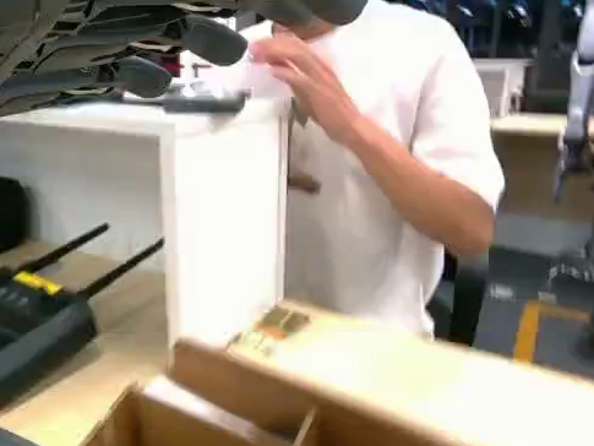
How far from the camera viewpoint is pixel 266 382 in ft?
1.05

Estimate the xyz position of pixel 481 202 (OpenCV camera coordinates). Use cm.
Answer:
(23.6, -2.7, 73.2)

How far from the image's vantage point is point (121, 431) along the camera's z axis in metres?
0.32

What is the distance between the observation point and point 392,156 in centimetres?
68.5

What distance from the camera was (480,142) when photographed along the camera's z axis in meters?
0.74

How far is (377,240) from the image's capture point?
78.7 cm

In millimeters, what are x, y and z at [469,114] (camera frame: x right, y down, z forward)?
(225, -144, 741)

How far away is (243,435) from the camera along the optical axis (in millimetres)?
298

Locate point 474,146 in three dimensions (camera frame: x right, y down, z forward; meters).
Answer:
(0.230, -0.101, 0.739)

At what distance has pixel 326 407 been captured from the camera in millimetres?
305

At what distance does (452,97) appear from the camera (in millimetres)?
739

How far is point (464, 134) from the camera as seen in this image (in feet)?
2.42
